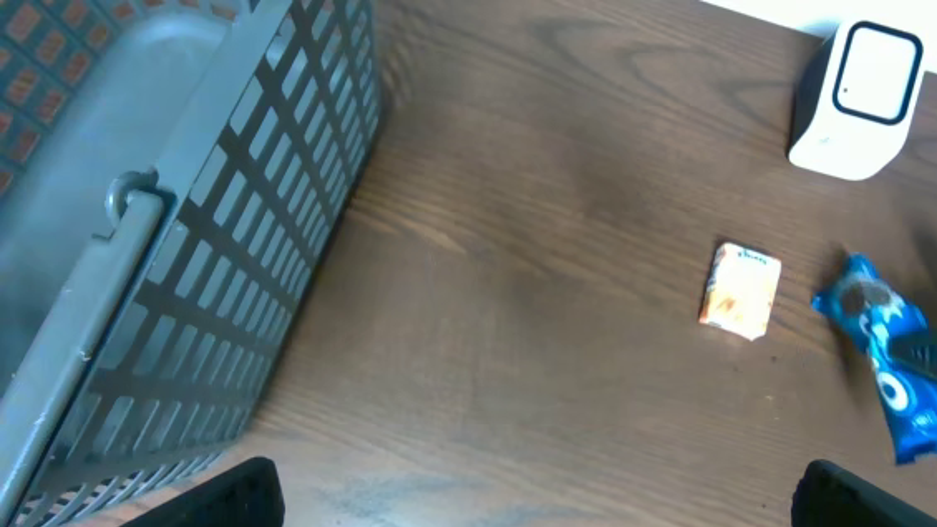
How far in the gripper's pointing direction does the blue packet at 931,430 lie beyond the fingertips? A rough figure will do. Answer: approx. 24 cm
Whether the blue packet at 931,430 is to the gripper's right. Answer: yep
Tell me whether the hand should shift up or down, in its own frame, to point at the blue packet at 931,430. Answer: down
